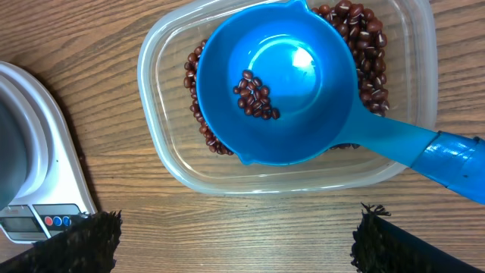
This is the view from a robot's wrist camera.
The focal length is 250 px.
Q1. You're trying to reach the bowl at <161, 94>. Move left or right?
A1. My answer: left.

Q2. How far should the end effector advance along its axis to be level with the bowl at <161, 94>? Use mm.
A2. 83 mm from the fingertips.

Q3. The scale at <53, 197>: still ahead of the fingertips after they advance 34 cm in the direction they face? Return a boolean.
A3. false

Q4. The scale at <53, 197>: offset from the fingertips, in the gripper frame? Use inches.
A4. The fingertips will meet the scale at <53, 197> after a gripper-frame move of 8.2 in left, 4.1 in down and 5.7 in forward.

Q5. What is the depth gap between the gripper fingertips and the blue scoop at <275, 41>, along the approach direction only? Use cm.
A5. Approx. 9.8 cm.

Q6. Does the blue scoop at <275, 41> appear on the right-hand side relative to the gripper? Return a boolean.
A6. true

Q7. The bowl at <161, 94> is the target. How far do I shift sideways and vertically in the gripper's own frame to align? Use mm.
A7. Aligning the claw with the bowl at <161, 94> in the tool frame takes 52 mm left and 29 mm up.

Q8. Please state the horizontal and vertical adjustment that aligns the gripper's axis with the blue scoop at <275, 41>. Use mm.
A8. The gripper should go 22 mm right and 60 mm up.

